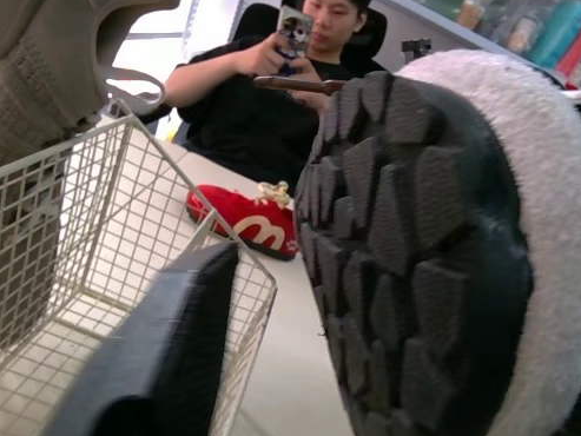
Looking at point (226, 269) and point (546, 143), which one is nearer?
point (546, 143)

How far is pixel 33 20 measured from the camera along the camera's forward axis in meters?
0.207

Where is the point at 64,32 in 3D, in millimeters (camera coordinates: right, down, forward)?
(-102, -84, 213)

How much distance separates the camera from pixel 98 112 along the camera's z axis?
0.831 ft

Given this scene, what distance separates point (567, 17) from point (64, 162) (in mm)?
1594

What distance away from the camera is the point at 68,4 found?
0.209 m

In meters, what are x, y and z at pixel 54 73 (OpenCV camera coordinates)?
(-0.109, -0.067, 0.220)

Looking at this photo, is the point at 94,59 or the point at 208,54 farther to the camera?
the point at 208,54

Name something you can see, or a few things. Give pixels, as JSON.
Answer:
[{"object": "seated person", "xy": [251, 116]}, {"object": "black sole", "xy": [427, 256]}]

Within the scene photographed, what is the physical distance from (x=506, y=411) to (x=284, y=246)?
0.539 metres

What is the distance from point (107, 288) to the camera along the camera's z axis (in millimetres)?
403

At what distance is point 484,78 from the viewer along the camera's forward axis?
6.8cm

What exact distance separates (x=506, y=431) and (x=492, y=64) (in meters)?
0.055

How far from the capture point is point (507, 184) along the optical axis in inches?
2.44

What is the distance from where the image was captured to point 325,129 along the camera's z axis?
0.103 metres

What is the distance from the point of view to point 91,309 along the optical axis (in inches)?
15.39

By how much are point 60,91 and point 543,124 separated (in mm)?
224
